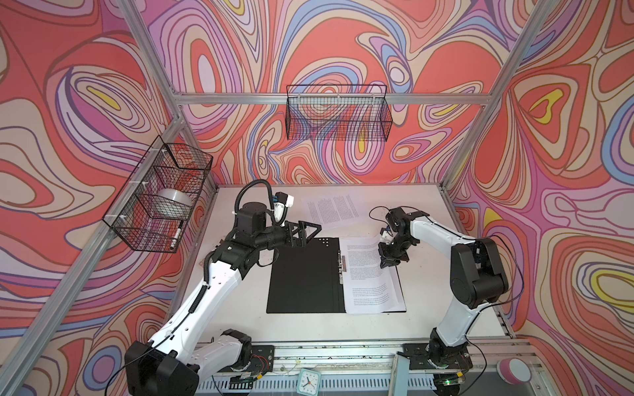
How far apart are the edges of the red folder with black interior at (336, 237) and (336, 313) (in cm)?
30.2
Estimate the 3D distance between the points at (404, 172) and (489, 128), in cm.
38.7
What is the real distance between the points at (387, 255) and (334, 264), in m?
0.227
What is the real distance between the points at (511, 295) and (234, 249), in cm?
94.6
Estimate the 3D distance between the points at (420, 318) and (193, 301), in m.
0.726
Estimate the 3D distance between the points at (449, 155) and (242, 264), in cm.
108.3
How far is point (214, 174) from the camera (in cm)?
121.4
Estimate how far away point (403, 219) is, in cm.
72.4
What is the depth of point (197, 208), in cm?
112.5
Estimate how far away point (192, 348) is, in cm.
42.0
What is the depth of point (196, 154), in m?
0.861
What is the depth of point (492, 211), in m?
0.938
